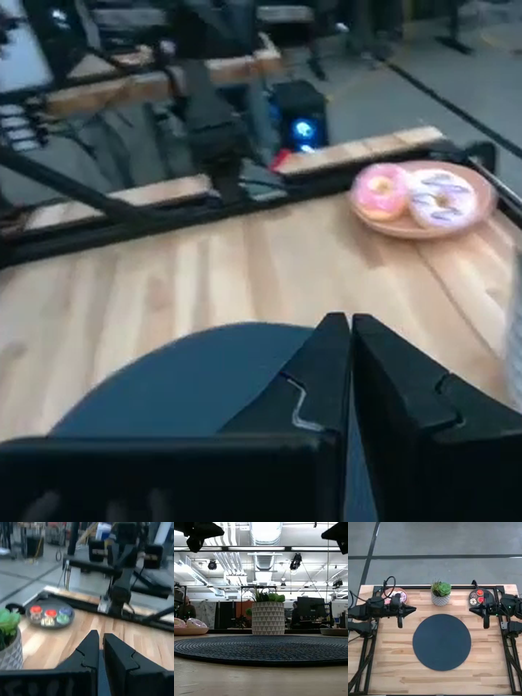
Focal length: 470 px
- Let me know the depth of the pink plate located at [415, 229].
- about 59cm
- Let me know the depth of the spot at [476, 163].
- about 70cm
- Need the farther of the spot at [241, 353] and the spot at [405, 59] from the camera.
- the spot at [405, 59]
